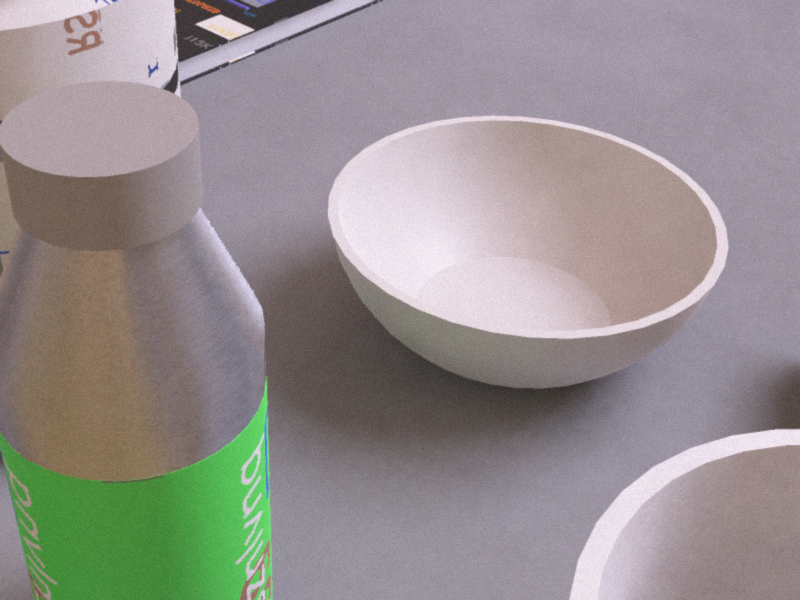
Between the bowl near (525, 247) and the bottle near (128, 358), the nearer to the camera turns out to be the bottle.
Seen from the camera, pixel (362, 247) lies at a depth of 14 inches.
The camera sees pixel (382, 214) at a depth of 14 inches.
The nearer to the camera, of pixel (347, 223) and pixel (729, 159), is pixel (347, 223).
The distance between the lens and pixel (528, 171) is 15 inches.
